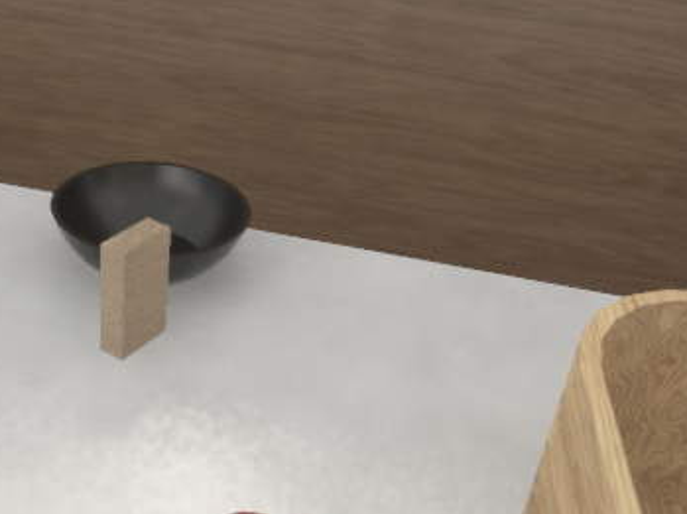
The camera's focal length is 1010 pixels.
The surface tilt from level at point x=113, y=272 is 90°.
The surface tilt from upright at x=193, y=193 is 28°.
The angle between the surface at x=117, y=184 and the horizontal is 65°.
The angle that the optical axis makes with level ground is 31°.
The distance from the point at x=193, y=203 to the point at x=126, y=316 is 12 cm.
